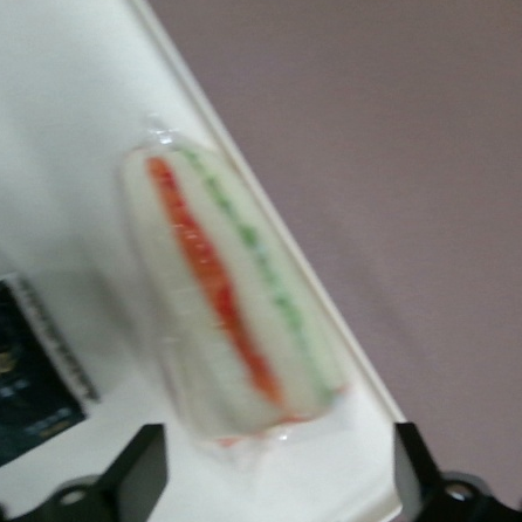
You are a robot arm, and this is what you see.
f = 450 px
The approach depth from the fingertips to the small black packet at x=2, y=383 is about 38 mm.
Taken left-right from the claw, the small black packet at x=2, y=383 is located 124 mm left.
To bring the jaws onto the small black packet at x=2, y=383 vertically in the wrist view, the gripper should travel 3 mm up.
